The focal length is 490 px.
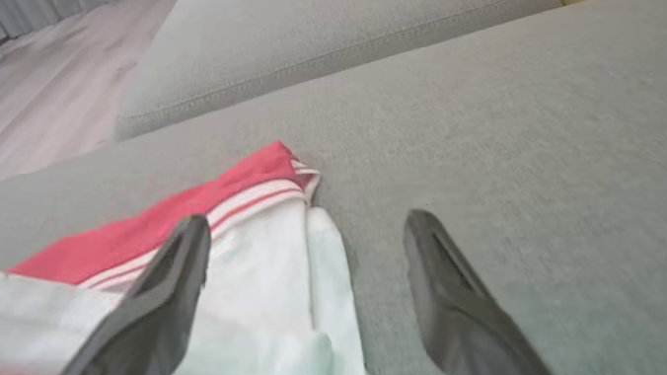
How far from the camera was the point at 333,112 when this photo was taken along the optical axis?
0.313m

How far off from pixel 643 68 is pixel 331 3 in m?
0.397

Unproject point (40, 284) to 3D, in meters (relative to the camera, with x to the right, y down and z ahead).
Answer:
(-0.106, 0.035, 0.168)

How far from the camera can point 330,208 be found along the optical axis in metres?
0.232

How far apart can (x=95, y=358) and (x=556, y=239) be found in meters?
0.167

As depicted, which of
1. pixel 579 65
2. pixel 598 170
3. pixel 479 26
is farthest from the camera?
pixel 479 26

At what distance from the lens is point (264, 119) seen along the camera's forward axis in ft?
1.103

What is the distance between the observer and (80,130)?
5.006 feet

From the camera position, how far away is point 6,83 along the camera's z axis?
238.8 cm

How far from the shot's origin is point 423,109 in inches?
11.28

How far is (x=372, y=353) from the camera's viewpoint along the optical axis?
0.549 ft

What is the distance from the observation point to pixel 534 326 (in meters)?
0.162

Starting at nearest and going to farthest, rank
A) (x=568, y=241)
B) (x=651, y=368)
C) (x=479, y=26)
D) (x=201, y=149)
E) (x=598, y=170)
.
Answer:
1. (x=651, y=368)
2. (x=568, y=241)
3. (x=598, y=170)
4. (x=201, y=149)
5. (x=479, y=26)

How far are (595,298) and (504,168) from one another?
0.076 metres

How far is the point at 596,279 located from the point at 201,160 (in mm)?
227

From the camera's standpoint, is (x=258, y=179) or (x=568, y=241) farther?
(x=258, y=179)

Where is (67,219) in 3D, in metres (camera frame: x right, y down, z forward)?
(-0.166, 0.020, 0.293)

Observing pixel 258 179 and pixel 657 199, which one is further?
pixel 258 179

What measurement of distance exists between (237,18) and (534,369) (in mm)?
644

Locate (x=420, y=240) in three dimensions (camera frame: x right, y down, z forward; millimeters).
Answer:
(17, 10, 97)

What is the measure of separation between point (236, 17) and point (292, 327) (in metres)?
0.560

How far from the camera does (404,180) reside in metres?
0.234

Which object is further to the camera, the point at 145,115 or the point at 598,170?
the point at 145,115
